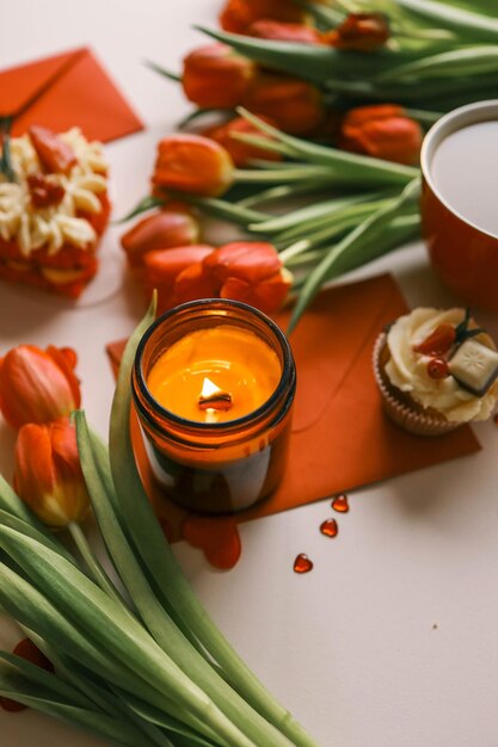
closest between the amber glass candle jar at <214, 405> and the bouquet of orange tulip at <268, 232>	amber glass candle jar
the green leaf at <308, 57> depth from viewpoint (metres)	0.729
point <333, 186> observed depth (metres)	0.742
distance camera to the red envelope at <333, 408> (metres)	0.666
